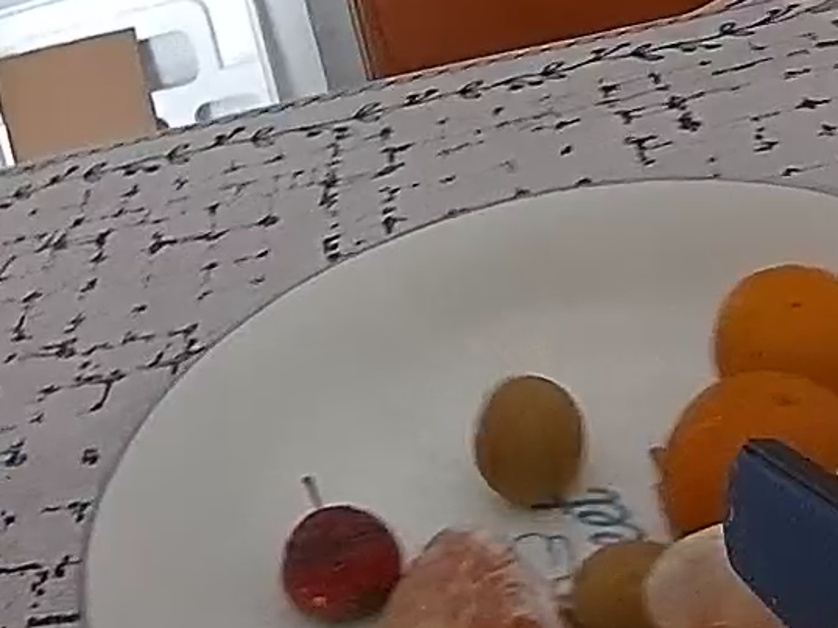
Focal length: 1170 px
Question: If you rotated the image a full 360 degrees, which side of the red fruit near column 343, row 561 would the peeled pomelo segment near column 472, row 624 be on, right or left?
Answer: right

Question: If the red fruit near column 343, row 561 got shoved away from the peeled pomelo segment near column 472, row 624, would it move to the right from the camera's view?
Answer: no

